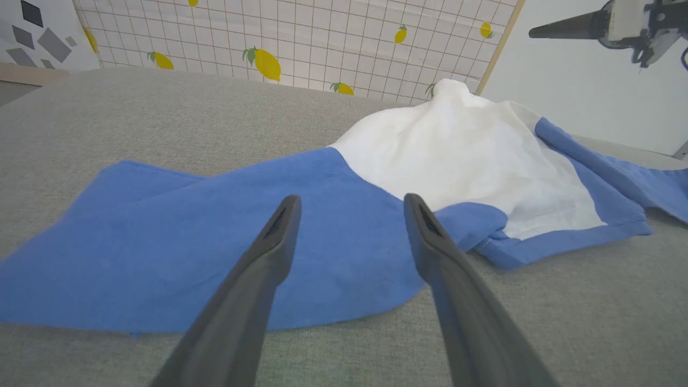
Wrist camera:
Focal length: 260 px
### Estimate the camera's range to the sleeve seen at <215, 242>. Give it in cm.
15.6 centimeters

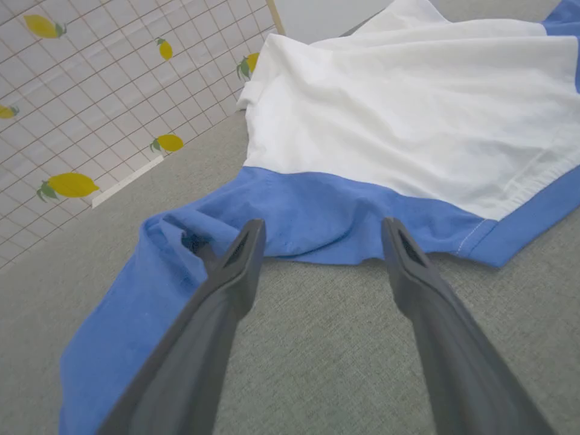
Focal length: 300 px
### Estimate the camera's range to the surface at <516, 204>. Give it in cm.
17.3 centimeters

